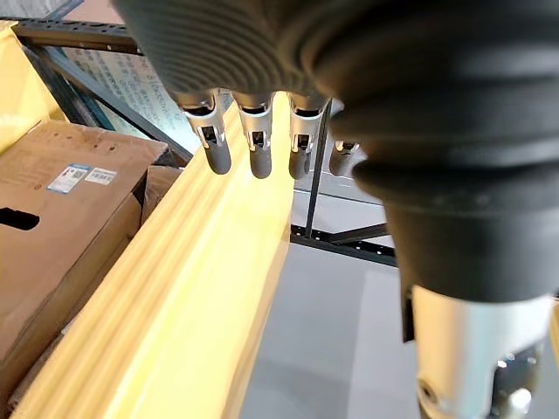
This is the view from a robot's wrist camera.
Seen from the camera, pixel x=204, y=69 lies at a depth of 3 inches.
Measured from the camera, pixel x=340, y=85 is 2 inches away.
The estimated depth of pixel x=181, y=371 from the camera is 8 inches.
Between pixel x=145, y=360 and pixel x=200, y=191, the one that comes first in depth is pixel x=145, y=360.
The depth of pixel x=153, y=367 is 6 inches.
